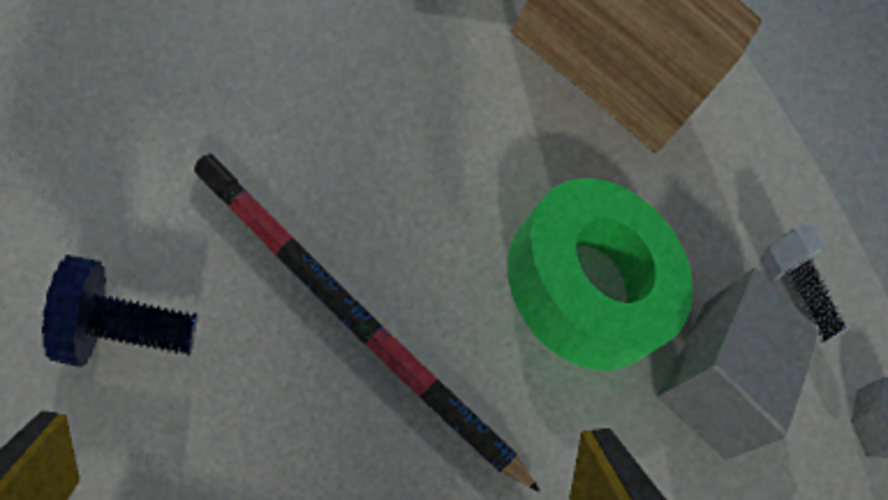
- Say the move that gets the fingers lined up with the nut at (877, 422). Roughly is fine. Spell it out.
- right by twenty-two centimetres, down by five centimetres
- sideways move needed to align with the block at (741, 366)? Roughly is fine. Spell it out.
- right by thirteen centimetres
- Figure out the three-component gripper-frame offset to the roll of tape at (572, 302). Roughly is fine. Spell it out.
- right by seven centimetres, up by one centimetre, forward by seven centimetres
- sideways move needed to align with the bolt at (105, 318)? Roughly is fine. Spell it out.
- left by six centimetres
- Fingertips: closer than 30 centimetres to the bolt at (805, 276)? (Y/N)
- Y
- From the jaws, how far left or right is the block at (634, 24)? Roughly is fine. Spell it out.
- right by twelve centimetres
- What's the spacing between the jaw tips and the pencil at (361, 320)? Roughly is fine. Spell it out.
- seven centimetres
